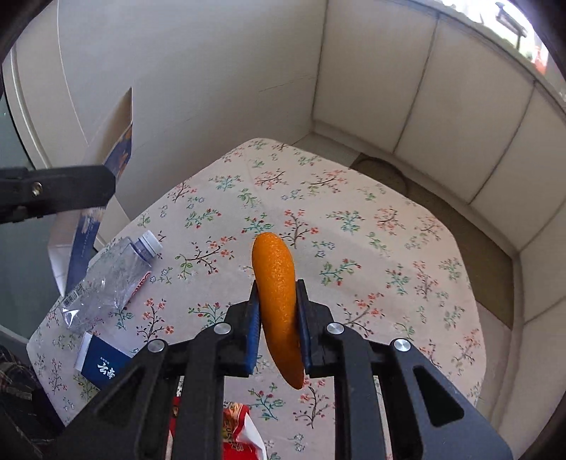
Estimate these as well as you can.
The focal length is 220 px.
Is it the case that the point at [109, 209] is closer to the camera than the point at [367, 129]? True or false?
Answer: true
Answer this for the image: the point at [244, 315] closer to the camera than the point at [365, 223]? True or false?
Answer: true
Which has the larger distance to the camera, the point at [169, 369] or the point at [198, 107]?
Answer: the point at [198, 107]
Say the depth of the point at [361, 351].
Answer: 6.3cm
